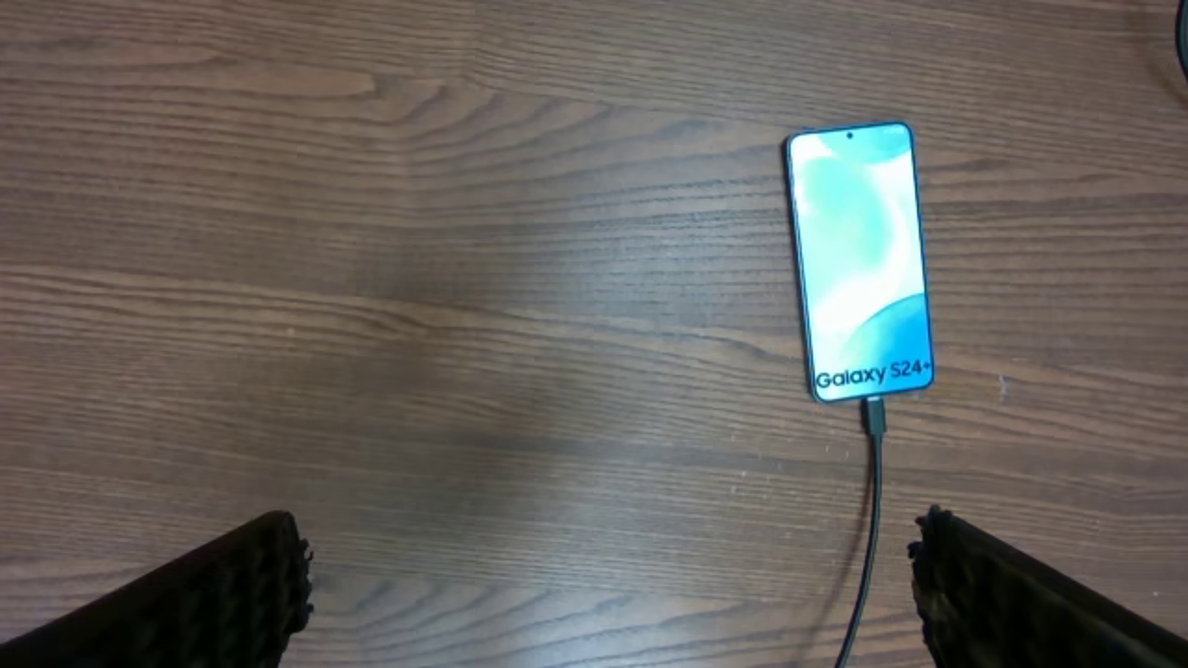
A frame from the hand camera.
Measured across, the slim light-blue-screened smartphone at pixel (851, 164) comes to 7.4 centimetres.
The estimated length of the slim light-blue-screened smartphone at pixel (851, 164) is 15.5 centimetres.
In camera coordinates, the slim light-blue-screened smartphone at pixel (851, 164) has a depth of 34.4 centimetres.
